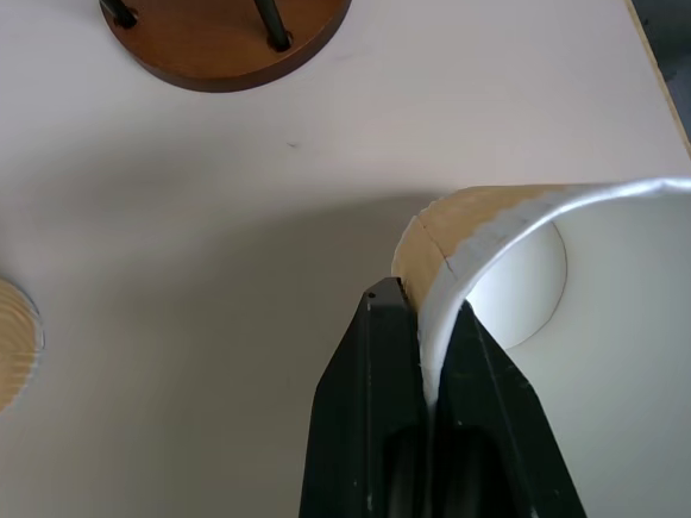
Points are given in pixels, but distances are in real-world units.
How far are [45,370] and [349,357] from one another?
0.167 meters

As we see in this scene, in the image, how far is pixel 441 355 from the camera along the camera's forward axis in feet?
0.216

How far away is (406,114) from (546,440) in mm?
150

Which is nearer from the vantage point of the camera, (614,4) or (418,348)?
(418,348)

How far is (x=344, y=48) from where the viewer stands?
0.191 m

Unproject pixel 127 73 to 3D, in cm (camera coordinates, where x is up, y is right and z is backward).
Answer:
(7.8, -9.2, -19.7)

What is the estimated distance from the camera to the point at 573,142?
0.177 meters

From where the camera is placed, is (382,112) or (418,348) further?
(382,112)

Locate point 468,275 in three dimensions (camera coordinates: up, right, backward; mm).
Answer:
(-2, 17, -64)

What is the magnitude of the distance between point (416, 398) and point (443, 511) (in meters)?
0.017

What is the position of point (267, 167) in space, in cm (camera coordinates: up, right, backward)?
(3.6, -3.1, -18.6)

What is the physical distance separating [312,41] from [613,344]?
0.152 m

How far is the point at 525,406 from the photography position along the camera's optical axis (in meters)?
0.060

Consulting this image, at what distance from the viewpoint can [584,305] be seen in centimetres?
14.9

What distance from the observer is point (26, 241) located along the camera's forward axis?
0.191m

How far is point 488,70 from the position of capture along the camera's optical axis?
7.25 inches

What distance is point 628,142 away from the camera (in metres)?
0.175

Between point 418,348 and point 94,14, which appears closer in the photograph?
point 418,348

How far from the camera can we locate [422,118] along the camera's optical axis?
18.4 cm

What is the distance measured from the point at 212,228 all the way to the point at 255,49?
0.073m

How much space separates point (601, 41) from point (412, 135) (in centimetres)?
8.5
